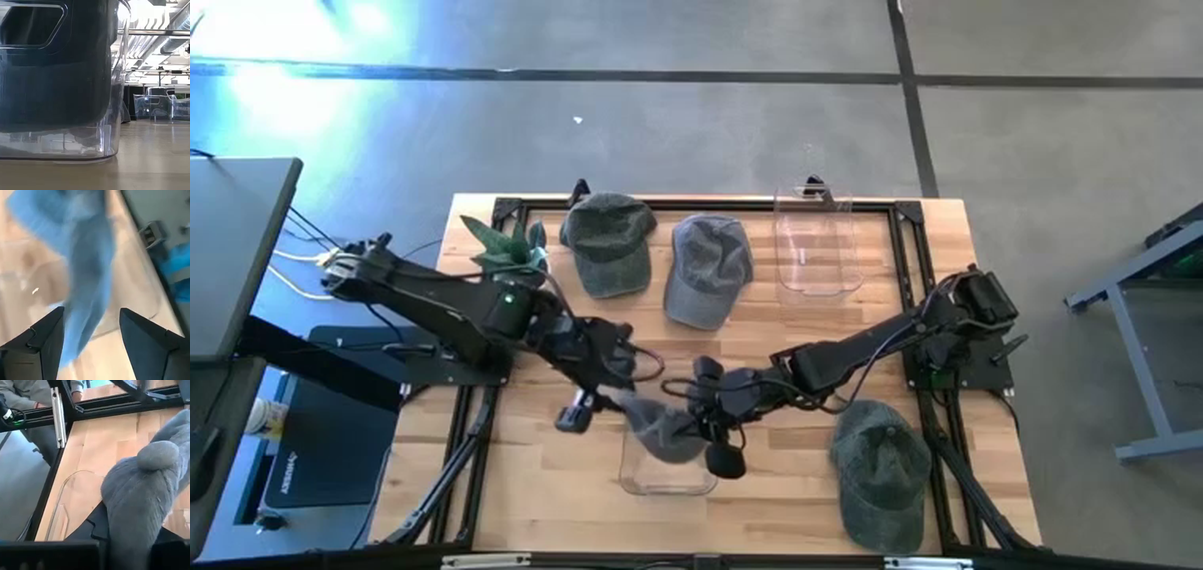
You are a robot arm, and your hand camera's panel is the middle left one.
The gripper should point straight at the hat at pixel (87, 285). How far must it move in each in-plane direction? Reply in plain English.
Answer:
Needs 4 mm left and 2 mm up to point at the hat at pixel (87, 285).
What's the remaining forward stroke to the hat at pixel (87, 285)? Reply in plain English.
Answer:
The hat at pixel (87, 285) is 54 mm ahead.
